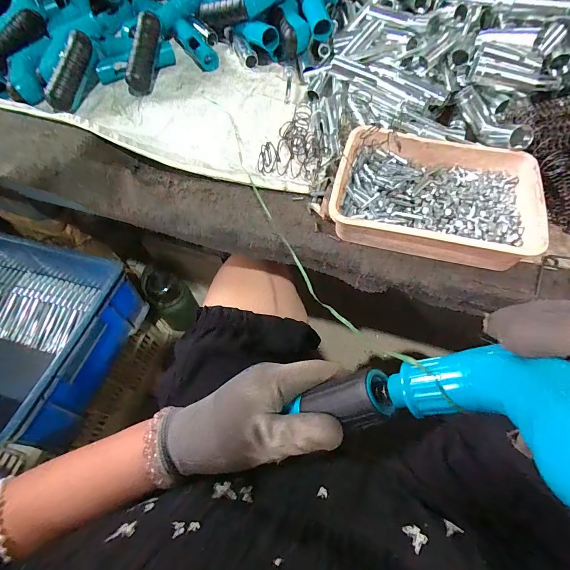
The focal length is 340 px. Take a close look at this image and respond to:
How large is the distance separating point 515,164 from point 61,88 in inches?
22.76

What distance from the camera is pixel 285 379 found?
0.249 meters

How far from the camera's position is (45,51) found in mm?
504

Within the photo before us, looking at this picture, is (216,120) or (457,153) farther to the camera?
(216,120)

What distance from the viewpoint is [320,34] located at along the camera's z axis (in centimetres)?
48.2

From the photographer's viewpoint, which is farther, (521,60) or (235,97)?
(235,97)

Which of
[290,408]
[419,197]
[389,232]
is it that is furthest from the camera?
[419,197]

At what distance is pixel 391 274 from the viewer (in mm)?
348

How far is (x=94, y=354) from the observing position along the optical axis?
0.555 metres

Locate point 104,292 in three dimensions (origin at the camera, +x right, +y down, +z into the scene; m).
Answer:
(-0.292, 0.012, 0.547)

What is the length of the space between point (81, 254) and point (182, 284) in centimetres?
28.1

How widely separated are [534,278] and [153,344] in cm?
79.2

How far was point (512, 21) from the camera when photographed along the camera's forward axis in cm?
41.5

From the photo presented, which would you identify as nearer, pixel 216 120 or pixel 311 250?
pixel 311 250

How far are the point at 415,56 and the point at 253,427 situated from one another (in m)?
0.478

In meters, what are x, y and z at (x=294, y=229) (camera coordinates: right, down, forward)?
(0.010, -0.062, 0.374)

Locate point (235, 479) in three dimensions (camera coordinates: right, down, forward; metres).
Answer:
(-0.038, 0.147, 0.256)

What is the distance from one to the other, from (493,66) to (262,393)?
438 millimetres

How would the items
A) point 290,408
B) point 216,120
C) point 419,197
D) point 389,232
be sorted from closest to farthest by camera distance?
point 290,408 < point 389,232 < point 419,197 < point 216,120

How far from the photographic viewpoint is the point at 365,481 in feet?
0.951

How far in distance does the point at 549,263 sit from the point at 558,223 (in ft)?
0.175

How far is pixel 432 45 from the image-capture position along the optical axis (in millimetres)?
428

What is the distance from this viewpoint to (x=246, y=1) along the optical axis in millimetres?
489
